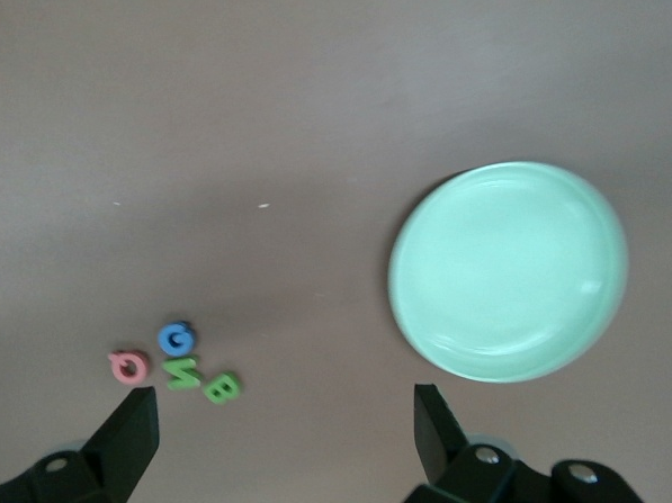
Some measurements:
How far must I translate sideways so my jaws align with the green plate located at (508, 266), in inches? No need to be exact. Looks like 7 inches to the right.
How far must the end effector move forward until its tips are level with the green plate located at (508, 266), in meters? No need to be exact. Roughly 0.23 meters ahead of the tips.
